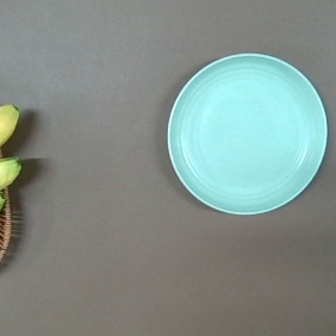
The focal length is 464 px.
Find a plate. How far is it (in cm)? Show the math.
Pixel: (246, 135)
Endpoints: (246, 54), (246, 215)
Span in the image = 215 − 54 = 161 px
Physical span ≈ 19.9 cm
Distance from the camera = focal length × physical span / span in the image = 464 × 19.9 / 161 = 57.4 cm
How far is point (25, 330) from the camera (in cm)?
67.0
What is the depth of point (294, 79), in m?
0.566
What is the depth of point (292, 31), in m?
0.570
